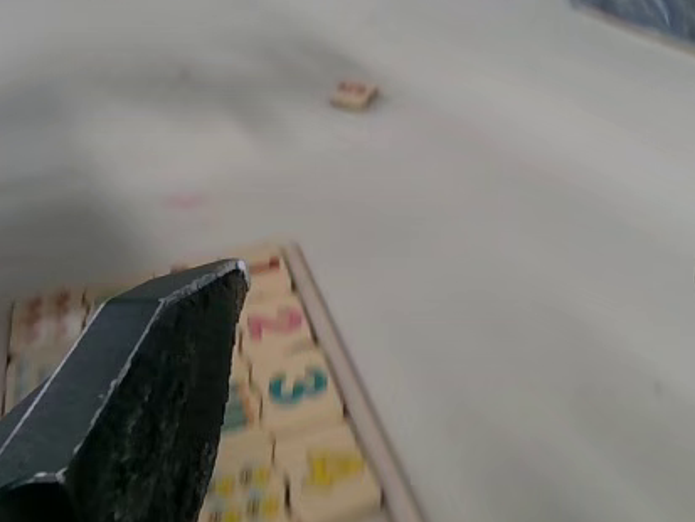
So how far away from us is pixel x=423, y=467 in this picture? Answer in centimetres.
22 centimeters.
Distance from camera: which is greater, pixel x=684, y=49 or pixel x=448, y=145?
Pixel x=684, y=49.
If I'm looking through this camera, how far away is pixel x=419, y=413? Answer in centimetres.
24 centimeters.
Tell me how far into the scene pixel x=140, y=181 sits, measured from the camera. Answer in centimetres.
37 centimeters.
